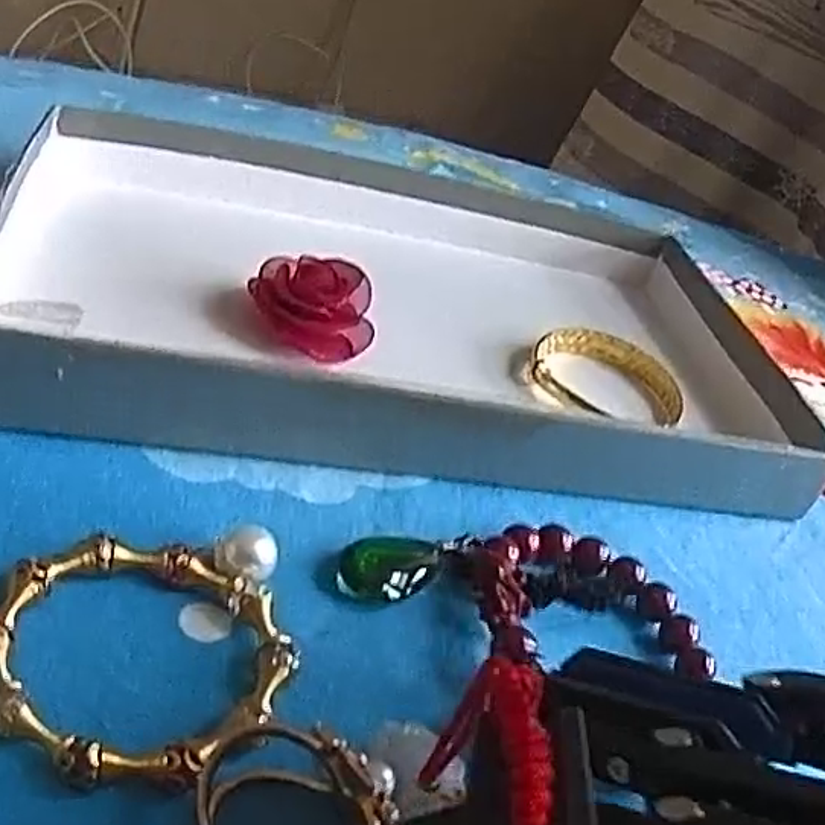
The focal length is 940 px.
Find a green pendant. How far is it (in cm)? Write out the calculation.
Position in the image: (384, 565)
Endpoints: (335, 569), (439, 569)
Apparent size = 439 − 335 = 104 px
Real size ≈ 2.8 cm
Depth = focal length × real size / apparent size = 940 × 2.8 / 104 = 25.3 cm
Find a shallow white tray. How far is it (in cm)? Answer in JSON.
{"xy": [148, 229], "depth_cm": 32.6}
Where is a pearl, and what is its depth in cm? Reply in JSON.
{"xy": [248, 551], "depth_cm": 21.9}
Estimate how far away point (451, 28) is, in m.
0.940
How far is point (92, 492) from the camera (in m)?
0.224
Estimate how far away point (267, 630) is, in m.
0.208
